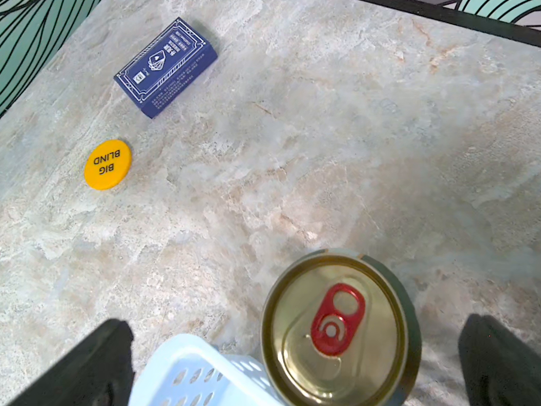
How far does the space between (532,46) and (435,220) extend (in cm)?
17.3

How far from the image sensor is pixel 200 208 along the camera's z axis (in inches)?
11.86

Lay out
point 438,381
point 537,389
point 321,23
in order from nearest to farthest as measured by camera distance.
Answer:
point 537,389
point 438,381
point 321,23

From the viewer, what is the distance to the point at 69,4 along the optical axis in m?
0.48

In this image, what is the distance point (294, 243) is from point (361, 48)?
0.623 feet

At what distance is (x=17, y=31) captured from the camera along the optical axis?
0.45 meters

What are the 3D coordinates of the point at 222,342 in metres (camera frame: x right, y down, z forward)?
(-0.033, 0.092, 0.252)

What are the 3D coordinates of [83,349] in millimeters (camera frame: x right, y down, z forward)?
(-43, 31, 83)

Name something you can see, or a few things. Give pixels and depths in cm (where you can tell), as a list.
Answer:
- blue card box (164, 68): 36.0 cm
- green-and-cream can (334, 338)
- table (323, 126): 29.8 cm
- yellow disc (108, 163): 35.4 cm

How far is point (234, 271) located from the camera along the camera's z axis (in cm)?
27.0

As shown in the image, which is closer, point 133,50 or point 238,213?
point 238,213

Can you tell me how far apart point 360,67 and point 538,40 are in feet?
0.48

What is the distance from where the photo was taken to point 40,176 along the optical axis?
1.237 feet

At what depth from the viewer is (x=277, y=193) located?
11.23 inches

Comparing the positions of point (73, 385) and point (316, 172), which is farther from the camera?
point (316, 172)

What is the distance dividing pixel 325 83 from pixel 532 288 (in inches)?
8.63

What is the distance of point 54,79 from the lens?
0.45 meters

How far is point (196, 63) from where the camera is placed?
0.36 metres
